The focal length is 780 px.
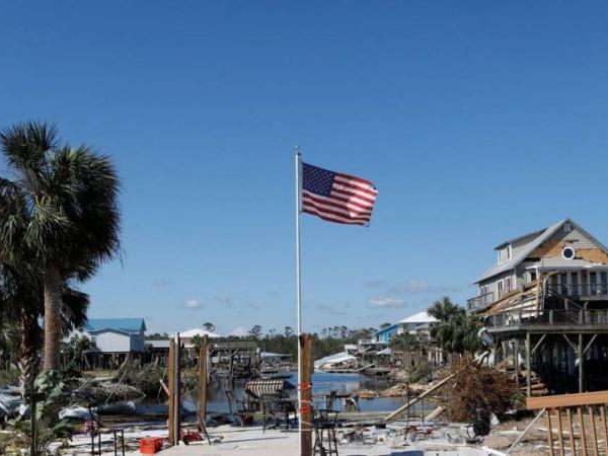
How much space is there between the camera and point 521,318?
1359 inches

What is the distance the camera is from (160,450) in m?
18.3

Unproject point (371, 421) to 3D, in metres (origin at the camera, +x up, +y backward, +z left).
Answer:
(-6.30, -25.51, -2.20)

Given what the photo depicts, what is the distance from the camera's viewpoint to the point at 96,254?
24.0m

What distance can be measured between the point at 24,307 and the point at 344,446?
41.8 ft

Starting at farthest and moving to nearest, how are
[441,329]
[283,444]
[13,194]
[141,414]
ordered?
1. [441,329]
2. [141,414]
3. [13,194]
4. [283,444]

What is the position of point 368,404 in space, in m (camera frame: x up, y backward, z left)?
(-10.71, -47.37, -3.90)

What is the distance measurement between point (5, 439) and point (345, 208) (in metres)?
11.2

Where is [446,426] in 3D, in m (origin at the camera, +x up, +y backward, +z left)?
(-5.88, -23.19, -4.23)

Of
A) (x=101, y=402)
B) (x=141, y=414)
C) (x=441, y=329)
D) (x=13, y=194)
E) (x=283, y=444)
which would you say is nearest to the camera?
(x=283, y=444)

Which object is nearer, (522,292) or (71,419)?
(71,419)

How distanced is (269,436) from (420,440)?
4.11 meters

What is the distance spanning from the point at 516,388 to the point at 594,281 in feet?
80.8

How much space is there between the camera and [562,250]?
157 ft

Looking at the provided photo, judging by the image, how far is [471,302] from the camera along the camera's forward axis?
55535 mm

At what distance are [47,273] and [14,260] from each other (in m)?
0.98

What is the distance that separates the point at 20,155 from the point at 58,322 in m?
5.09

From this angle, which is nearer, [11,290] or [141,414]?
[11,290]

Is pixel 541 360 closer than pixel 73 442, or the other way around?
pixel 73 442

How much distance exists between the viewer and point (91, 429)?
60.3ft

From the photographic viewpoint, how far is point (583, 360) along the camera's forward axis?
34405 mm

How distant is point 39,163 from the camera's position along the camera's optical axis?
2333 centimetres

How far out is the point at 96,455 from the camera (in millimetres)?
17910
